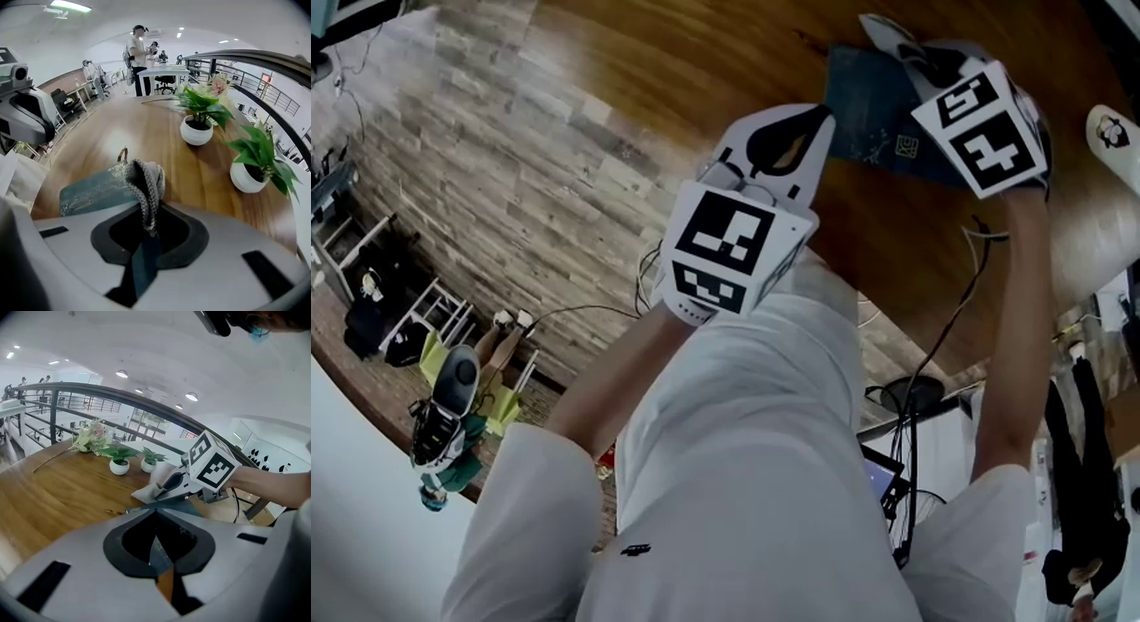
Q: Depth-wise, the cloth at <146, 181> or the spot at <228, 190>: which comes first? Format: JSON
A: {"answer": "cloth at <146, 181>"}
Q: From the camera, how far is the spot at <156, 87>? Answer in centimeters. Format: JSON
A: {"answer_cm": 256.5}
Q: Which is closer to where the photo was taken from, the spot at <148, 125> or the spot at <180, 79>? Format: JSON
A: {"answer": "spot at <148, 125>"}
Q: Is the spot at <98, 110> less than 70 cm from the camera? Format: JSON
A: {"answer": true}
